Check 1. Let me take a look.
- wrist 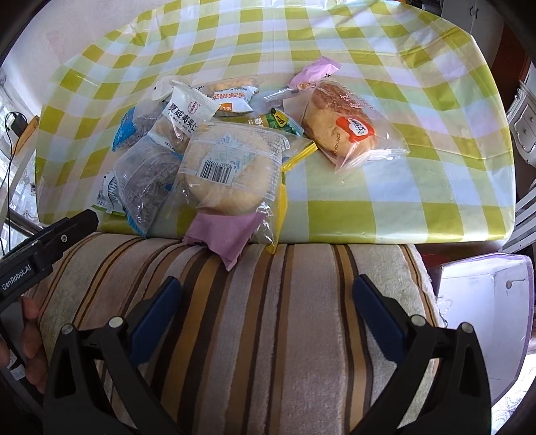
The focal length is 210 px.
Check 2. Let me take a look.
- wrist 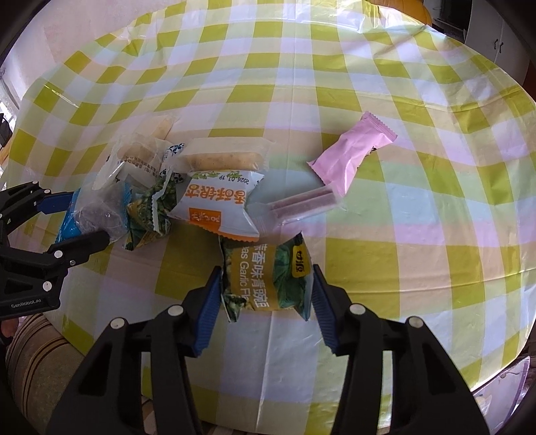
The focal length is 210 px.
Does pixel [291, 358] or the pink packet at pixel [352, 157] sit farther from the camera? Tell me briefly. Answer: The pink packet at pixel [352, 157] is further.
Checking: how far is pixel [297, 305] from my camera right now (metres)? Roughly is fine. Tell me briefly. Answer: Pixel [297, 305] sits about 0.10 m away.
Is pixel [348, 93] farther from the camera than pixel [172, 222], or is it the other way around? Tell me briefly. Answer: Pixel [348, 93] sits farther back.
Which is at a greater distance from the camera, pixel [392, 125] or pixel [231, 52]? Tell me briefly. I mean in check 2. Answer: I'd go with pixel [231, 52].
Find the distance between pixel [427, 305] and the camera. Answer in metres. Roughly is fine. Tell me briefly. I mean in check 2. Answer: The camera is 0.11 m from pixel [427, 305].
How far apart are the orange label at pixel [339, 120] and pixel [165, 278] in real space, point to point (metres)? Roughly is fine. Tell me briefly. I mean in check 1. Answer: Straight line: 0.16 m.
